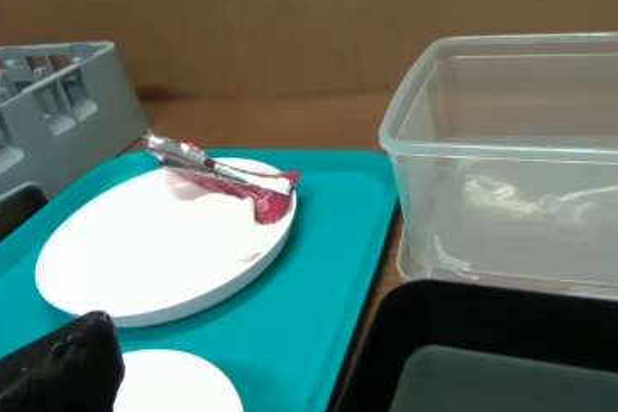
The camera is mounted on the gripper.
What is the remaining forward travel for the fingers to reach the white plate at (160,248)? The forward offset of the white plate at (160,248) from the gripper's fingertips along the gripper's pointing direction is 0.270 metres.
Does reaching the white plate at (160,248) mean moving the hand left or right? Relative to my fingers, the white plate at (160,248) is on my left.
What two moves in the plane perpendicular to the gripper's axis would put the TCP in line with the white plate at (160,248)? The sideways and vertical offset from the gripper's axis to the white plate at (160,248) is 0.168 metres left and 0.173 metres down.
